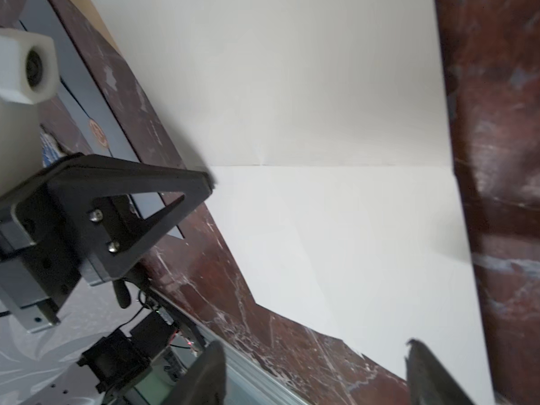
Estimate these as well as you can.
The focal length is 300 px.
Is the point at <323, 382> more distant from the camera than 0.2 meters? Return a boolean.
True
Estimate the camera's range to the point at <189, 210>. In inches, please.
Depth: 8 inches.
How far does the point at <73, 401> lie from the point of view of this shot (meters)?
Somewhere near 0.49 meters.
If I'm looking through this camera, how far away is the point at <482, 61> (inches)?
I'd say 3 inches.
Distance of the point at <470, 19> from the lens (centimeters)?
I'd estimate 7 centimeters.
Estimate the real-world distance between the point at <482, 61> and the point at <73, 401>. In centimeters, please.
Roughly 60 centimeters in a straight line.
